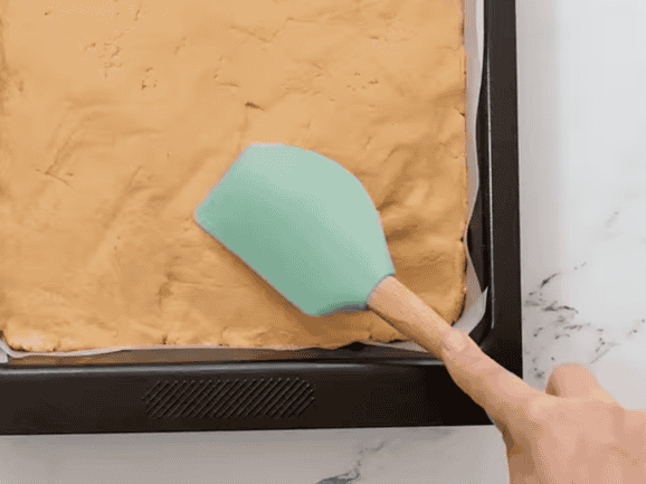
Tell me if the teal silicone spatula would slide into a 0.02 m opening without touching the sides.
no
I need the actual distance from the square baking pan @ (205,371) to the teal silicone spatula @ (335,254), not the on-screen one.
0.075 m
